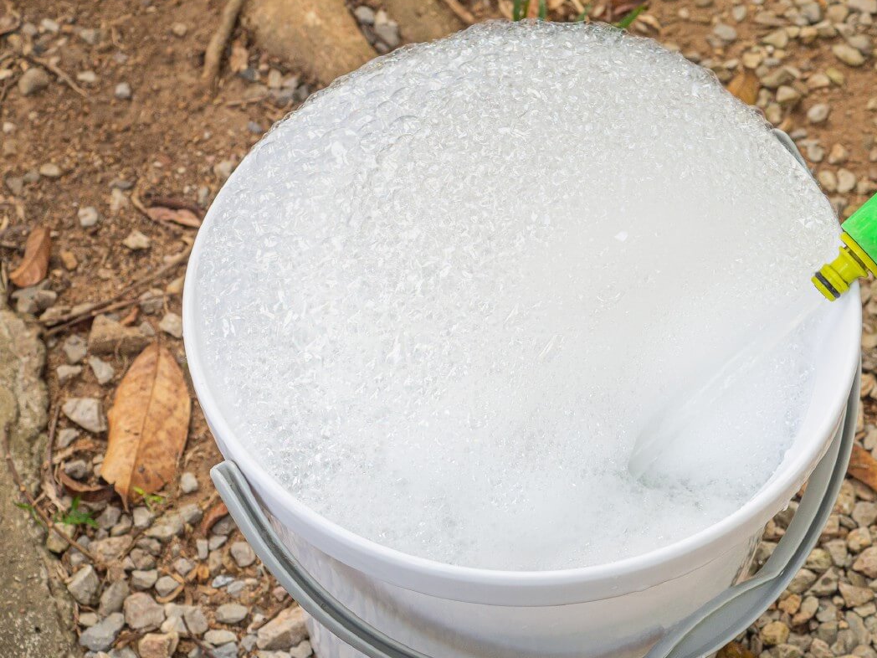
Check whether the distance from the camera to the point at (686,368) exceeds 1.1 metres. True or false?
false
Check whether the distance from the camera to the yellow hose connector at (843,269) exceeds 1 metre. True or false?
false
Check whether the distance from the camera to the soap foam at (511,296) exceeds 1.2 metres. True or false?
false
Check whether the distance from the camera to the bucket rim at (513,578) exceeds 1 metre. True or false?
false
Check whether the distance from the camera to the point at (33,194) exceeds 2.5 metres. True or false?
false
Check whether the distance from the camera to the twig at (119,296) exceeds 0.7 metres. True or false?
true
